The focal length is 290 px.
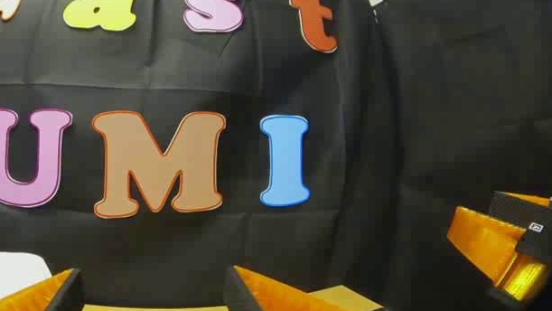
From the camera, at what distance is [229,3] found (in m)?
0.771

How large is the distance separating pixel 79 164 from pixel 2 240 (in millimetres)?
347

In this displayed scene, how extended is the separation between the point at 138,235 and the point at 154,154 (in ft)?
0.791

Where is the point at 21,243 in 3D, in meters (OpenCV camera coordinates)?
(-0.616, 0.289, 0.486)

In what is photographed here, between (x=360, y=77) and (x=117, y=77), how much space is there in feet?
2.357

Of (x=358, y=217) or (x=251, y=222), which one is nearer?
(x=251, y=222)

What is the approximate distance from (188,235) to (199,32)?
635 millimetres

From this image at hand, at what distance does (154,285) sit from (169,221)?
8.53 inches

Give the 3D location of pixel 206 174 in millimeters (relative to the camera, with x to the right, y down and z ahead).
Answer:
(-173, 56, 703)

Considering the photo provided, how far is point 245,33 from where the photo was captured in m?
0.770

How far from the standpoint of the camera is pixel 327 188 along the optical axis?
0.825 metres

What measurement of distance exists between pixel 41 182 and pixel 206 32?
0.655 meters

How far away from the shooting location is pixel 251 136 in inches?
29.59

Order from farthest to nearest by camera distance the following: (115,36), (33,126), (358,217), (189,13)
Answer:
(358,217) > (189,13) > (115,36) > (33,126)

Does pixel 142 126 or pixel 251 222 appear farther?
pixel 251 222

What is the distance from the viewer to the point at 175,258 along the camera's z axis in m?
0.676

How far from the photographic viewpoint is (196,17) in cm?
72.6

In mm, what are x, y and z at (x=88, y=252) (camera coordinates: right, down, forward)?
(-443, 298, 573)

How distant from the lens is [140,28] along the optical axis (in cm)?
66.1

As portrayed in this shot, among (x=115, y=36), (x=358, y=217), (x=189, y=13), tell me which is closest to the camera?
(x=115, y=36)

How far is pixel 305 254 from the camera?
81.3 centimetres

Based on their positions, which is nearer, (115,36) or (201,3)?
(115,36)

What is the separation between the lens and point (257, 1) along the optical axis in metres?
0.809
